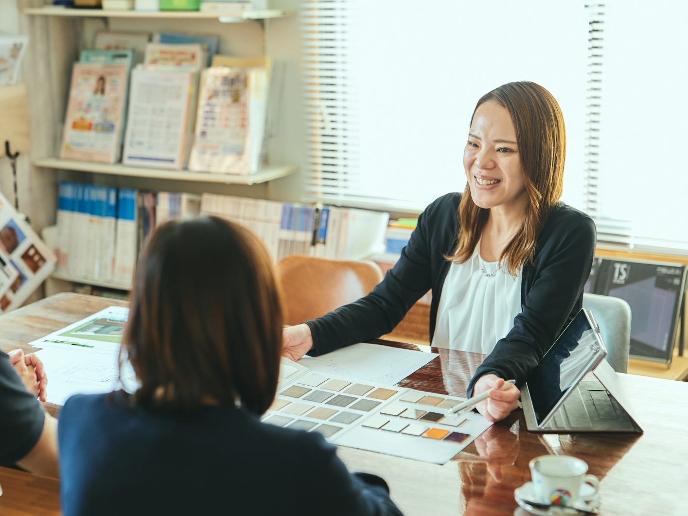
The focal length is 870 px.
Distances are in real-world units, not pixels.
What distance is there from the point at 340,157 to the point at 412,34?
0.57 meters

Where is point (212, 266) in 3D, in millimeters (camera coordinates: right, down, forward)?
(-143, 9, 946)

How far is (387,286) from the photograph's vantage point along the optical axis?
2.17 meters

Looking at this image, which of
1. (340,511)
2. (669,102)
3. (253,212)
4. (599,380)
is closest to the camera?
(340,511)

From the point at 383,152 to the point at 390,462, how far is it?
2119mm

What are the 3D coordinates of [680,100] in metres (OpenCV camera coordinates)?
(1.11, -0.52, 2.85)

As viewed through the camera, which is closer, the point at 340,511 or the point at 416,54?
the point at 340,511

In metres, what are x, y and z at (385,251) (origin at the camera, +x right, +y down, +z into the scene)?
(0.16, -0.03, 3.30)

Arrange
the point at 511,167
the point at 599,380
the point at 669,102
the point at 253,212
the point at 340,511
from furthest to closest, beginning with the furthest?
1. the point at 253,212
2. the point at 669,102
3. the point at 511,167
4. the point at 599,380
5. the point at 340,511

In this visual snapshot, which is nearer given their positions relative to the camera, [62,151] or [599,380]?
[599,380]

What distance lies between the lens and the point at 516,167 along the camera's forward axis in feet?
6.48

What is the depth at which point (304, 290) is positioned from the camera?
2.67 meters

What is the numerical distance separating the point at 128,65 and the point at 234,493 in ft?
9.83

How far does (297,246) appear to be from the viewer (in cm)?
341

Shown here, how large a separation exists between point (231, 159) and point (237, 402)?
2.32 meters

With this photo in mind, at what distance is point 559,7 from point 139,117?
1.71m

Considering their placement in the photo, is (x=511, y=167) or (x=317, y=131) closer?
(x=511, y=167)

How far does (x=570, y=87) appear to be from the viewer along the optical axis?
118 inches

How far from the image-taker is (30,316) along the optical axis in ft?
7.44

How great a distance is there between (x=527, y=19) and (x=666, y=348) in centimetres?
122

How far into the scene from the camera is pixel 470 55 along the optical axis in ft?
10.3

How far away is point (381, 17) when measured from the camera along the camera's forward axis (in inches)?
129

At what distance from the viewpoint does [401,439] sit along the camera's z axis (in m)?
1.51
